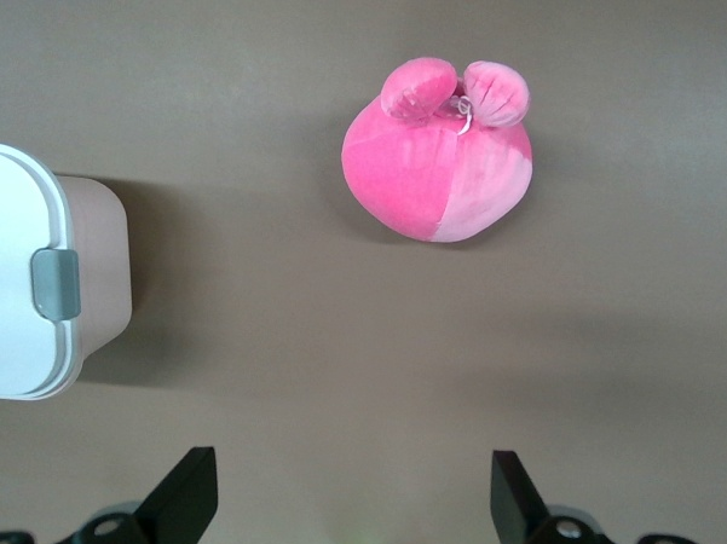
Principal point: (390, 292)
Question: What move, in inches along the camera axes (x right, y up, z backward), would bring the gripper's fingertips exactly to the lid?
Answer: -12.4, -0.2, -10.6

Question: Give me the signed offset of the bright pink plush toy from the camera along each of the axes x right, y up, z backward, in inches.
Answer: 1.6, 4.5, -15.5

